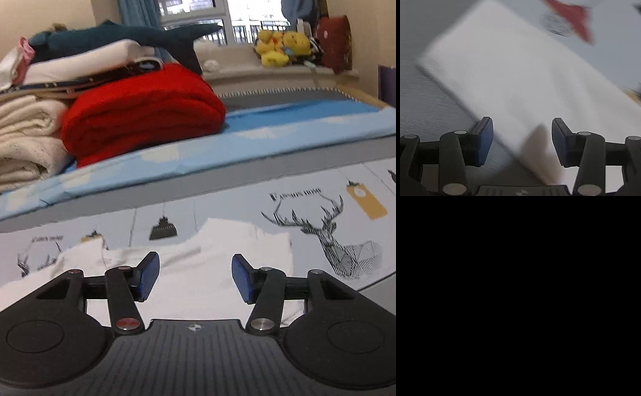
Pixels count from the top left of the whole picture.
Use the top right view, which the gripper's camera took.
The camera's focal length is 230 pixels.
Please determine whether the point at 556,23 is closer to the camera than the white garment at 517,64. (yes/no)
no

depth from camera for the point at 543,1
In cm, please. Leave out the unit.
25.8

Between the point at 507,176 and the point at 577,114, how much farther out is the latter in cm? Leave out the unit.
3.5

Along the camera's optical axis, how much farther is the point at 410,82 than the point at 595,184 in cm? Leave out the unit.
11.6

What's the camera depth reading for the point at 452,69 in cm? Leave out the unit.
19.7

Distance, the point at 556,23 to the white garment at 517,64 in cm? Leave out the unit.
7.6

